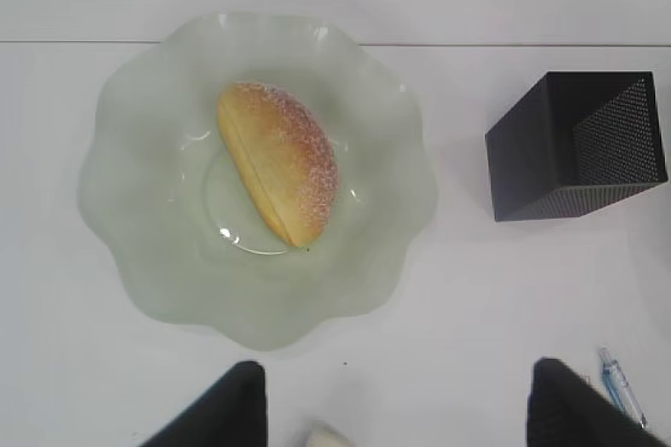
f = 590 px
Prompt: In which direction and by how much should the end effector translate sideways to align with the bread?
A. right: 0.072 m B. left: 0.072 m
Response: B.

Prompt: In which direction and by how much should the end effector translate sideways to align with the pen holder @ <576, 147>?
A. left: 0.141 m B. right: 0.141 m
Response: B.

Prompt: In which direction and by how much should the end effector translate sideways to align with the plate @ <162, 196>?
A. left: 0.155 m B. right: 0.155 m
Response: A.

Prompt: How far should the end effector advance along its axis to be level with the plate?
A. 0.133 m B. 0.284 m
Response: B.

Prompt: How far must you still advance to be level with the pen holder @ <576, 147>?
A. 0.359 m B. 0.718 m C. 0.179 m D. 0.090 m
Response: A.

Prompt: Ignoring left-right and up-down, how far ahead of the fingers along the gripper's pointing direction is the bread?
A. 0.576 m B. 0.057 m C. 0.267 m D. 0.123 m
Response: C.

